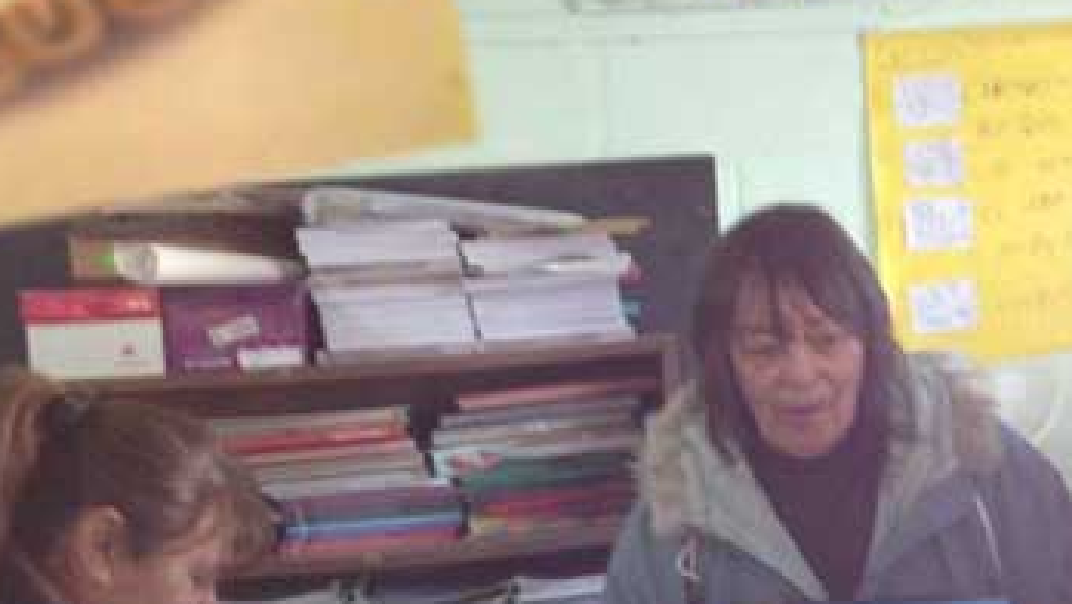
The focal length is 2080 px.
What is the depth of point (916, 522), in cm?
229.4
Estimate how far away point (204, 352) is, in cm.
284.5
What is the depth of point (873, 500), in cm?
233.8
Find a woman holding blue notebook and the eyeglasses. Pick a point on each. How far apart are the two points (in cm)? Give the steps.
Woman holding blue notebook: pixel (833, 516), depth: about 234.3 cm
Eyeglasses: pixel (783, 343), depth: about 229.8 cm
Difference in the image plane: about 19.9 cm
Depth difference = 234.3 - 229.8 = 4.5 cm
Distance = sqrt(difference in the image plane^2 + depth difference^2) = sqrt(19.9^2 + 4.5^2) = 20.4 cm
